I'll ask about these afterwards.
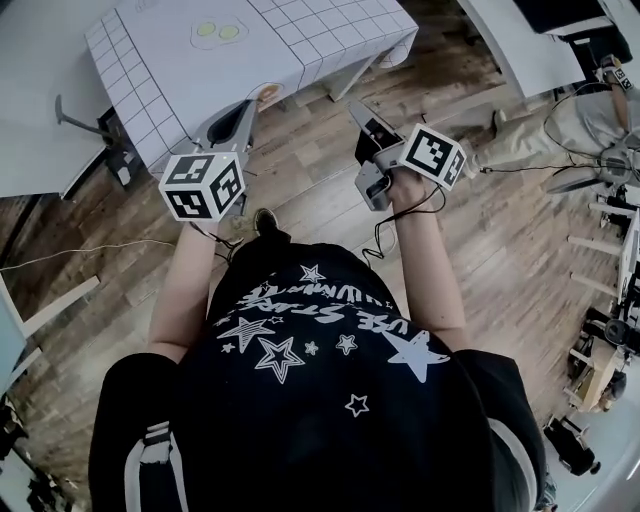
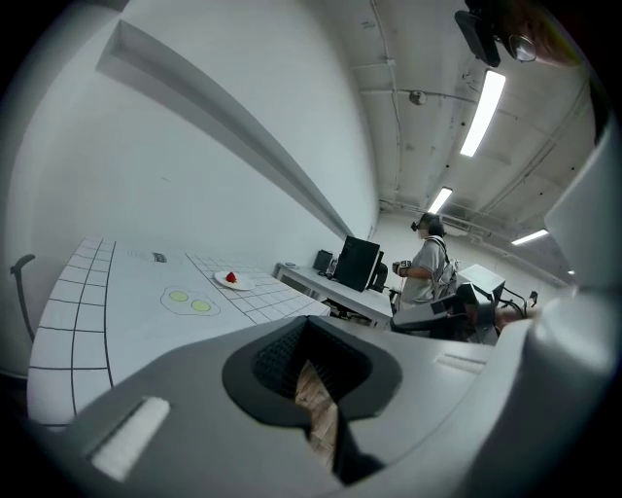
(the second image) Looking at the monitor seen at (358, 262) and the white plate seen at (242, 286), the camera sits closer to the white plate.
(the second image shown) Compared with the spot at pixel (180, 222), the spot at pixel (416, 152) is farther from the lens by 1.56 meters.
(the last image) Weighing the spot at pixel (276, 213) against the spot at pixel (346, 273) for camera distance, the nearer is the spot at pixel (276, 213).
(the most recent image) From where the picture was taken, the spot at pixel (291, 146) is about 0.80 meters away.
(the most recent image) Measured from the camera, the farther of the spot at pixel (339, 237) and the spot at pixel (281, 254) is the spot at pixel (339, 237).
